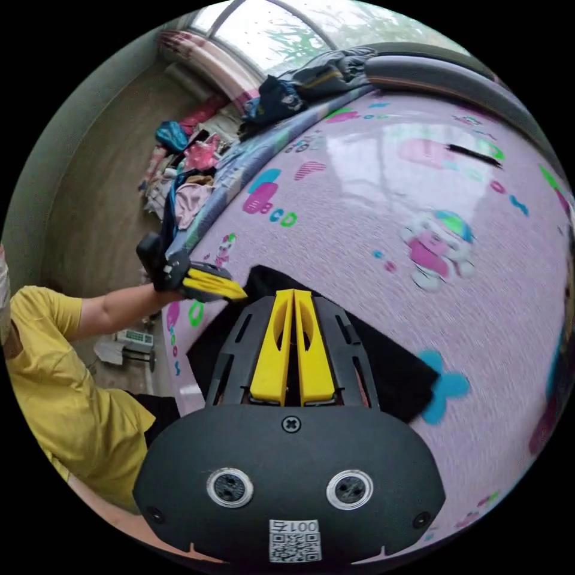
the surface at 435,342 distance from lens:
149 mm.
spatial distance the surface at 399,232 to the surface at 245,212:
437 mm.
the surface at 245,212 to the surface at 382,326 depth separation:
291 mm.
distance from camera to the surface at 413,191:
211 mm.
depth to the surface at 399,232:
212 mm.
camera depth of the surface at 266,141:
554 mm.
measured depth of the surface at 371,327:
195 mm.
